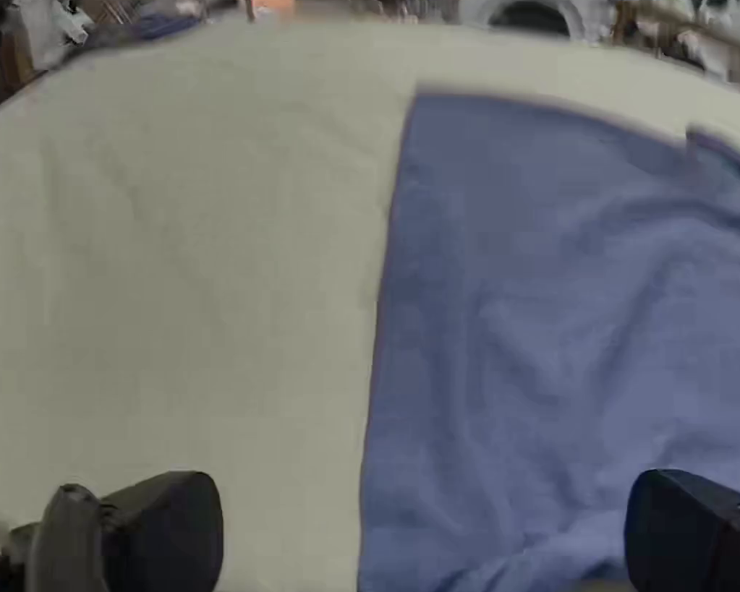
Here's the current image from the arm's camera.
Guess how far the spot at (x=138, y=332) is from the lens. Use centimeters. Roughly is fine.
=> 21
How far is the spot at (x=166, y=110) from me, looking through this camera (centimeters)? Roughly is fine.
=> 41
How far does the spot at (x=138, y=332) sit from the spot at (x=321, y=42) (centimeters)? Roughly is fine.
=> 65
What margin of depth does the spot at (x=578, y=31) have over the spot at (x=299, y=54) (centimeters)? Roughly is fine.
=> 67
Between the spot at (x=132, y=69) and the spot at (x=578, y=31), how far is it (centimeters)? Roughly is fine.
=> 154
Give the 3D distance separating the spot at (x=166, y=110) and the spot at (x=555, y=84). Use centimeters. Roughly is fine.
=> 53
